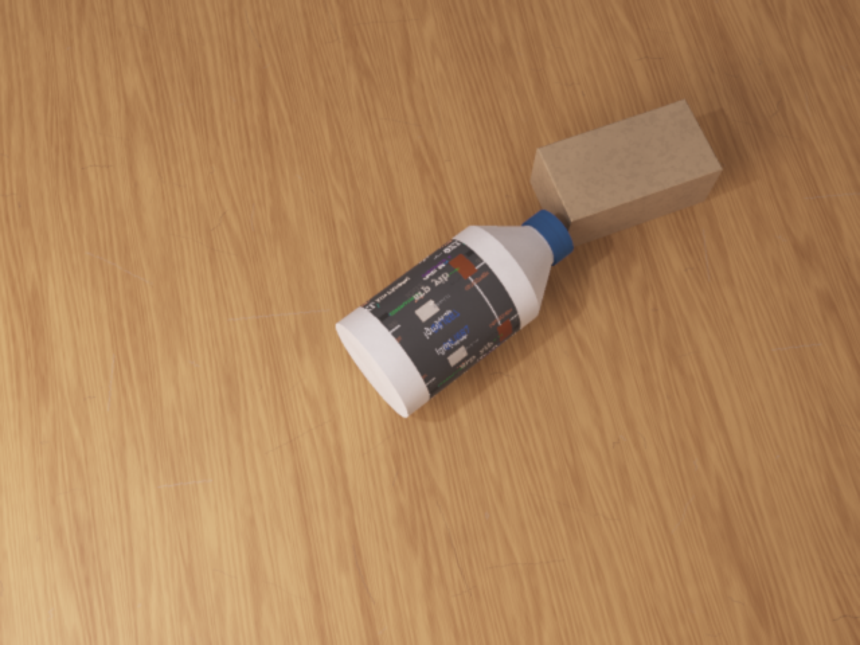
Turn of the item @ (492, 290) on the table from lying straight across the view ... 39°
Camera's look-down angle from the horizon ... 70°
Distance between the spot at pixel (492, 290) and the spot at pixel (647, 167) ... 125 mm
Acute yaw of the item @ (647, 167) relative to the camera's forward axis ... 68°
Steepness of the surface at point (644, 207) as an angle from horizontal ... 90°
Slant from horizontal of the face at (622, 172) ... 0°
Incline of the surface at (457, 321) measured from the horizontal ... 28°
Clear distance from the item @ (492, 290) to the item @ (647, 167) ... 7 mm
